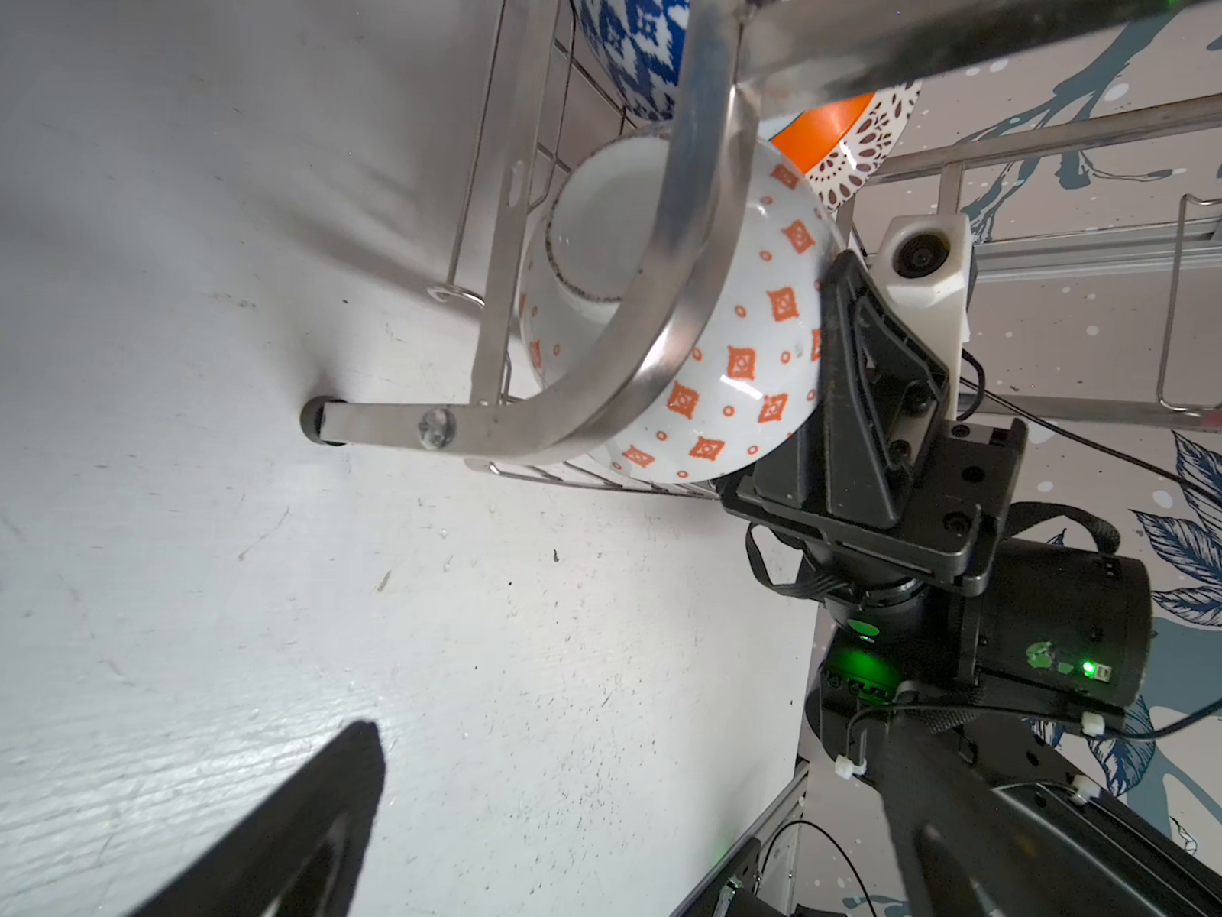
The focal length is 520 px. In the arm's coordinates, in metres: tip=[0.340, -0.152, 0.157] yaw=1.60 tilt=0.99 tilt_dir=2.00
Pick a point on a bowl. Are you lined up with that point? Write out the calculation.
Bowl: pixel (740, 396)
Spot straight below the gripper: (279, 572)
Offset right in the image ≈ 0.061 m
Offset up in the image ≈ 0.057 m
Image right, in the arm's axes = (cos(yaw), sin(yaw)) = (cos(1.60), sin(1.60)) = (-0.029, 1.000)
Image up, in the arm's axes = (-sin(yaw), cos(yaw)) = (-1.000, -0.029)
Move = offset right × image right + offset up × image up = 0.061 × (-0.029, 1.000) + 0.057 × (-1.000, -0.029) = (-0.059, 0.059) m
Goal = tip + move = (0.340, -0.152) + (-0.059, 0.059) = (0.281, -0.093) m
Distance to move = √((-0.059)² + 0.059²) = 0.083 m
Lined up (within 0.02 m)? 0.083 ≥ 0.02, so no
